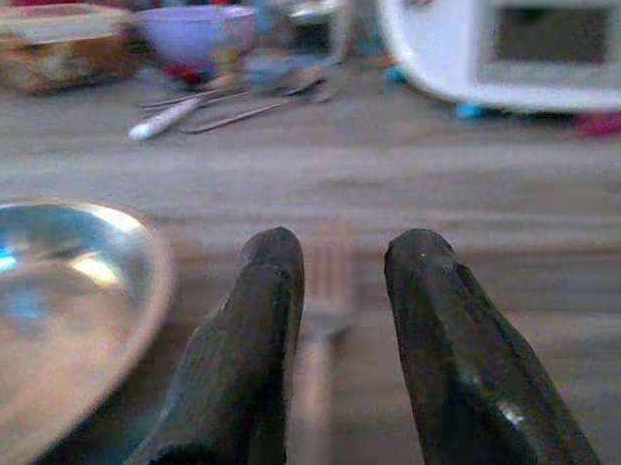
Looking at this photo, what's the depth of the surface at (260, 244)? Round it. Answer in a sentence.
The surface at (260, 244) sits about 9 cm away.
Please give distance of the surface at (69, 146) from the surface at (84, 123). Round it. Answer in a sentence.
The distance is about 5 cm.
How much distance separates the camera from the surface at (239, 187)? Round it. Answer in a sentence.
That's 25 cm.
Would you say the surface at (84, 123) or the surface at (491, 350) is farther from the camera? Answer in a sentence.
The surface at (84, 123) lies farther out.
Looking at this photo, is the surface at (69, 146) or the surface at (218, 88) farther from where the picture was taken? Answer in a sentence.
The surface at (218, 88), it's more distant.
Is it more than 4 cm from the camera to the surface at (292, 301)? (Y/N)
Y.
